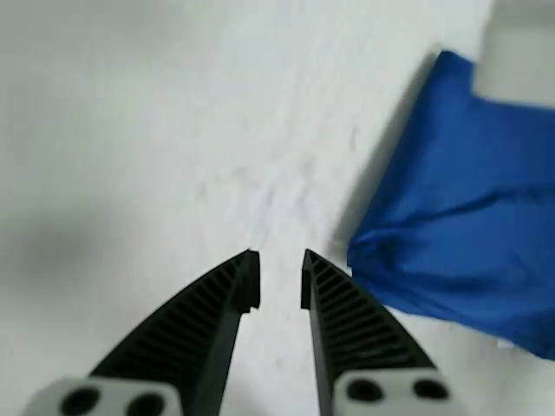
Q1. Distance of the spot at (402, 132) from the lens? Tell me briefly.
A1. That's 23.0 cm.

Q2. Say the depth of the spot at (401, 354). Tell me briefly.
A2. The depth is 8.6 cm.

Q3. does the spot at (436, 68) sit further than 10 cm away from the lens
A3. yes

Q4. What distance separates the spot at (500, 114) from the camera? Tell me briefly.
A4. 22.5 cm.

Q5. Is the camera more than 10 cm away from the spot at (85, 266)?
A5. yes

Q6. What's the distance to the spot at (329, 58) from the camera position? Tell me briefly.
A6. 22.1 cm from the camera.

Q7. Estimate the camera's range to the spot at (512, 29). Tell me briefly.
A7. I'd say 21.8 cm.

